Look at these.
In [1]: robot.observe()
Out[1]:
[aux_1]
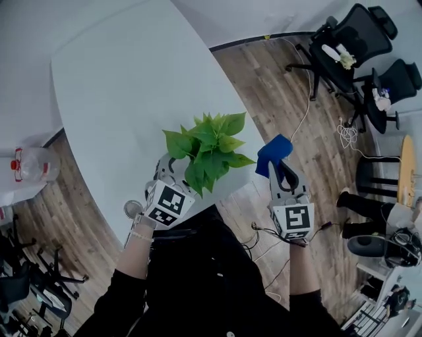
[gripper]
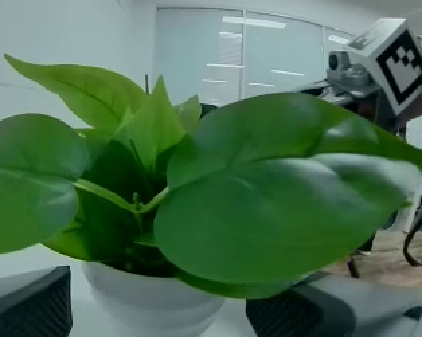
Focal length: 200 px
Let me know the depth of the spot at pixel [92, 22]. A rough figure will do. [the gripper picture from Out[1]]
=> It's roughly 4 ft from the lens.
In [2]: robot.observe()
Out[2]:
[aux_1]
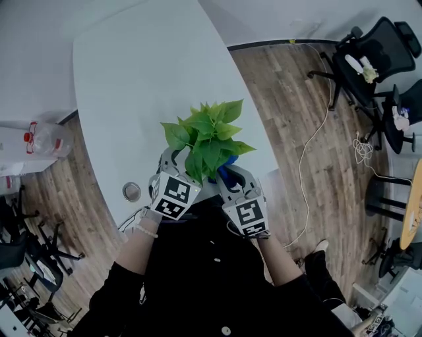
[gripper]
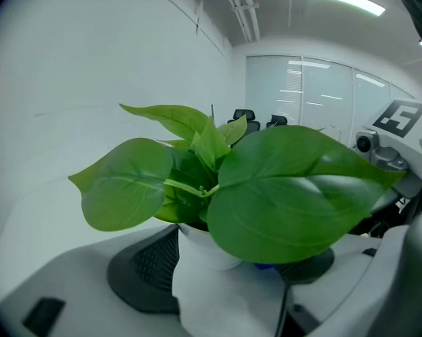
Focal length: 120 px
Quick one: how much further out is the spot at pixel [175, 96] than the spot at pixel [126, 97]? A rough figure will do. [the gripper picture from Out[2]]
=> The spot at pixel [175, 96] is 1 ft farther back.
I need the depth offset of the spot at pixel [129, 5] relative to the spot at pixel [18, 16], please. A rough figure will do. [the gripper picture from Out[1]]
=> 4 ft behind.
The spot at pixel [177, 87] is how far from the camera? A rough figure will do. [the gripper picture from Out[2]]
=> Maybe 3 ft.
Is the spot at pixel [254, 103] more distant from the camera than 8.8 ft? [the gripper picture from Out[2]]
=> No.
